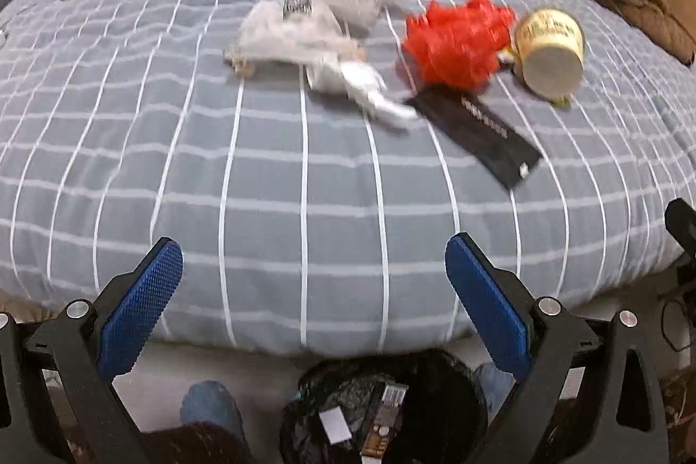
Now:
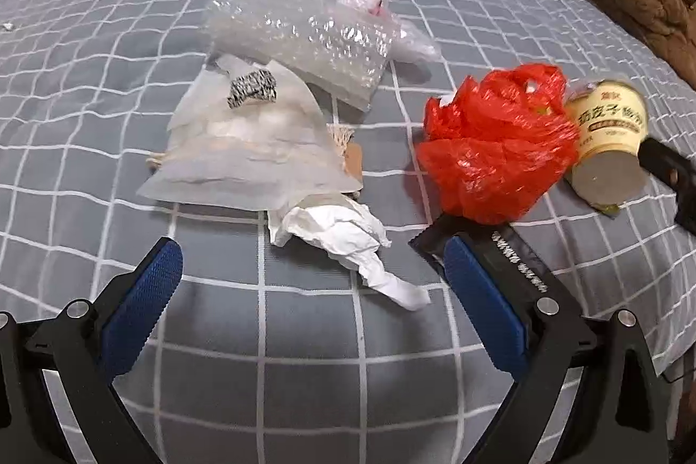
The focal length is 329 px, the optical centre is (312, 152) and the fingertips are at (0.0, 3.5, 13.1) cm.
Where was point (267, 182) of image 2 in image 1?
[306, 55]
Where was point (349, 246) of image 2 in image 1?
[360, 83]
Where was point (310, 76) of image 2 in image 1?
[330, 7]
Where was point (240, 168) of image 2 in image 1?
[289, 50]
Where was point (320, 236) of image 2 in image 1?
[342, 79]
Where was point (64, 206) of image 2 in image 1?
[151, 87]
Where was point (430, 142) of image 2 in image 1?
[408, 35]
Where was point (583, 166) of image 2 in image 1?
[528, 62]
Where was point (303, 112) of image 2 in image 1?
[327, 23]
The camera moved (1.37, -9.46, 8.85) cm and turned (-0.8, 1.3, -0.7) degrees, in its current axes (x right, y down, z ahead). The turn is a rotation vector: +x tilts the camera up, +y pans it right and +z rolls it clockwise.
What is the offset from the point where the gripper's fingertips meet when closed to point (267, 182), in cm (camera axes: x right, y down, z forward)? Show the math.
Match in image 1: (306, 55)
Lens distortion: small
Without the rotation = (306, 55) rotated by (0.8, -1.3, 0.7) degrees = (300, 50)
Shift in y = 50 − 182 = -132 px
Pixels from centre = 50 − 152 = -102 px
Depth = (focal length × move down − pixels from centre × move ahead) ÷ shift = (329 × (-9.46) − (-102) × 8.85) ÷ (-132) = (-3112.34 − (-902.7)) ÷ (-132) = -2209.64 ÷ (-132) = 16.7 cm
Right of the camera = (x − centre x) × depth ÷ focal length = (267 − 312) × 16.7 ÷ 329 = -2.3 cm
Down from the camera = (y − centre y) × depth ÷ focal length = (182 − 152) × 16.7 ÷ 329 = 1.5 cm
Offset = (right, down, depth) − fingertips = (-2.3, 1.5, 16.7) − (0.0, 3.5, 13.1) = (-2.3, -2.0, 3.6) cm
Between the fingers? no
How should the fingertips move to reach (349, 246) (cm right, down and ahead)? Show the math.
Match in image 1: (360, 83)
Lens distortion: small
Without the rotation = (360, 83) rotated by (0.8, -1.3, 0.7) degrees = (353, 79)
Shift in y = 79 − 246 = -167 px
Pixels from centre = 79 − 152 = -73 px
Depth = (focal length × move down − pixels from centre × move ahead) ÷ shift = (329 × (-9.46) − (-73) × 8.85) ÷ (-167) = (-3112.34 − (-646.05)) ÷ (-167) = -2466.29 ÷ (-167) = 14.8 cm
Right of the camera = (x − centre x) × depth ÷ focal length = (349 − 312) × 14.8 ÷ 329 = 1.7 cm
Down from the camera = (y − centre y) × depth ÷ focal length = (246 − 152) × 14.8 ÷ 329 = 4.2 cm
Offset = (right, down, depth) − fingertips = (1.7, 4.2, 14.8) − (0.0, 3.5, 13.1) = (1.7, 0.7, 1.7) cm
Between the fingers? maybe
